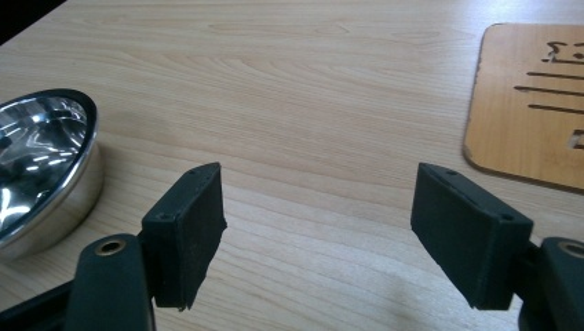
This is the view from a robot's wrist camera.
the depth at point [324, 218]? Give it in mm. 164 millimeters
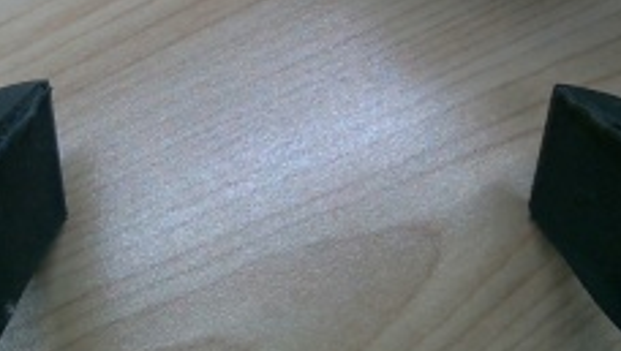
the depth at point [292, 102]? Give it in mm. 114 millimeters
